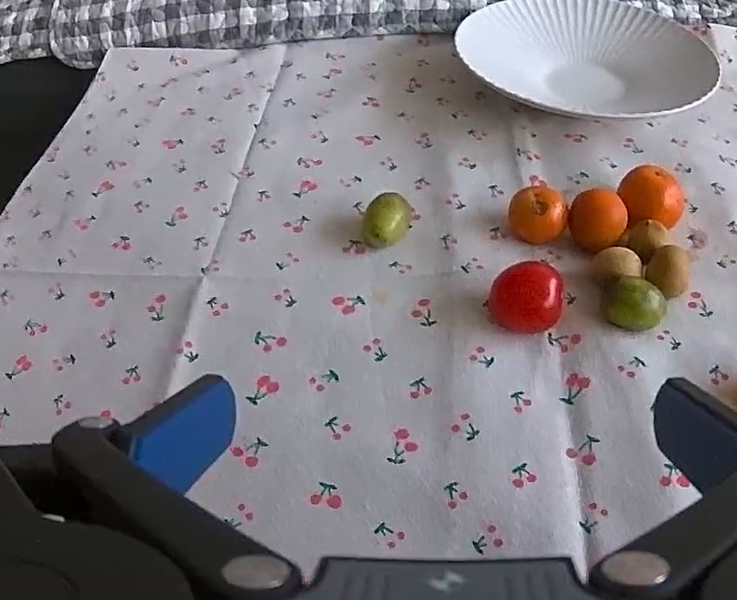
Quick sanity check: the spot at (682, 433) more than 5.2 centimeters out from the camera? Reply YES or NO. YES
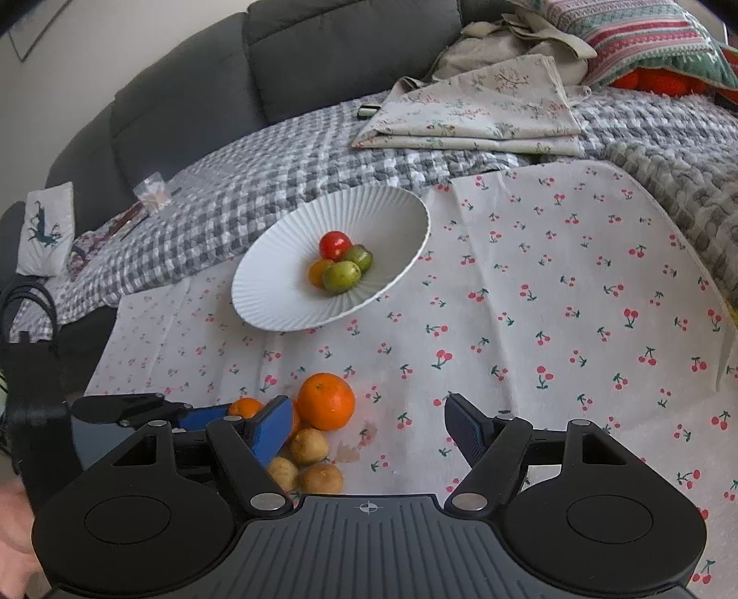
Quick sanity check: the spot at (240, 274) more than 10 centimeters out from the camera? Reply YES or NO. YES
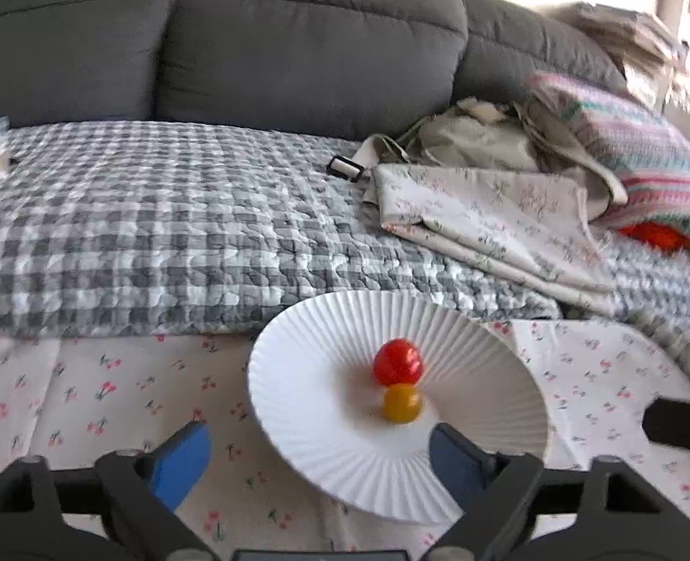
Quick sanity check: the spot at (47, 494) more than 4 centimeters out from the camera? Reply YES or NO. YES
